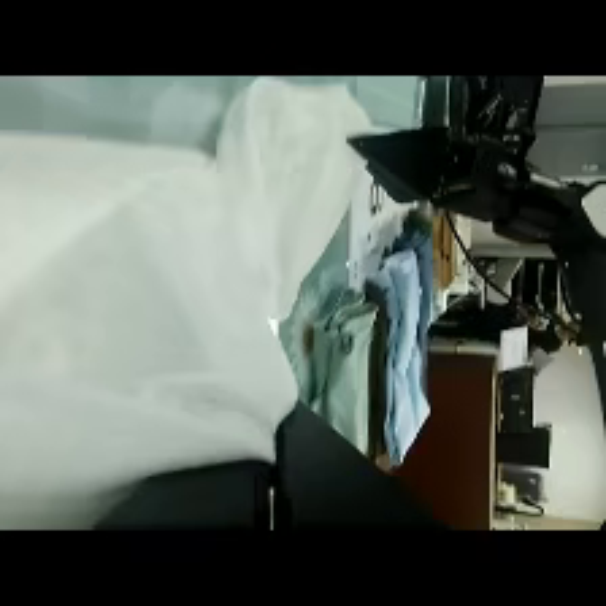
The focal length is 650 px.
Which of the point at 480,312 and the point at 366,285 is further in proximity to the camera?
the point at 480,312

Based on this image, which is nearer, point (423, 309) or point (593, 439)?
point (423, 309)

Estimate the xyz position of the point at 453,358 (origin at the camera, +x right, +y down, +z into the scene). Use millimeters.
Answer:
(1439, 376, 5468)

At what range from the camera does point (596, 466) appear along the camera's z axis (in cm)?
557.7

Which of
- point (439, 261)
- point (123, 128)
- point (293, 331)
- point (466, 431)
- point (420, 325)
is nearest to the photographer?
point (123, 128)

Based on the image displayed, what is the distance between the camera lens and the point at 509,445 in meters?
5.83

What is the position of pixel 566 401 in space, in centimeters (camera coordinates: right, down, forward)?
(251.6, 77.8, 574.0)

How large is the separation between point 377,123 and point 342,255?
26.4cm

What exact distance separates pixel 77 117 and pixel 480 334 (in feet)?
17.84

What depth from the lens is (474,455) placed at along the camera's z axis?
5389mm

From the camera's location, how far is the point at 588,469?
559.1cm

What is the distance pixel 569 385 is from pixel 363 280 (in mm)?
5397

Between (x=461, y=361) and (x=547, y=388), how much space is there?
98.4 cm

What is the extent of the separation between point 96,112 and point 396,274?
0.69 metres

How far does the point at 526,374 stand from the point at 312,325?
538.1cm

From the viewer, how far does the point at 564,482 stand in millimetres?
5632

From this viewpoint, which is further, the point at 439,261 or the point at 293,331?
the point at 439,261

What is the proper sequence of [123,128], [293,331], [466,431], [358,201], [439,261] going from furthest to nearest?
[466,431] > [439,261] > [358,201] > [293,331] > [123,128]

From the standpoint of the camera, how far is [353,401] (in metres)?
0.82

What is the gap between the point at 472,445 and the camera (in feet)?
17.70

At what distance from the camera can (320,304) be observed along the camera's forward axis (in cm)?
79.1

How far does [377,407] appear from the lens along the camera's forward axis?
1.07 m

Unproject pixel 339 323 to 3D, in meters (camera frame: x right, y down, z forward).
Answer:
(0.070, 0.012, 0.791)
